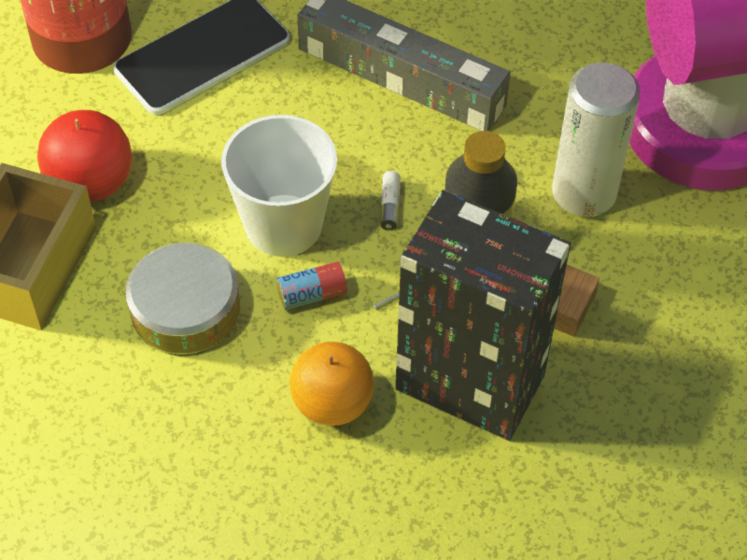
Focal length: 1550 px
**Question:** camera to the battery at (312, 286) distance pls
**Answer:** About 1187 mm.

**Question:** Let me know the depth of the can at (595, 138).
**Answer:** About 1169 mm.

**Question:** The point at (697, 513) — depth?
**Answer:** About 1109 mm.

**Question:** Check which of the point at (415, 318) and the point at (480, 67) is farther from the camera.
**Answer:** The point at (480, 67).

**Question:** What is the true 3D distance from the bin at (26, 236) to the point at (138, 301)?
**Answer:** About 134 mm.

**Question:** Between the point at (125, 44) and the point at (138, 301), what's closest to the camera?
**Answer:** The point at (138, 301).

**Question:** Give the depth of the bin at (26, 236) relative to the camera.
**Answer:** About 1236 mm.

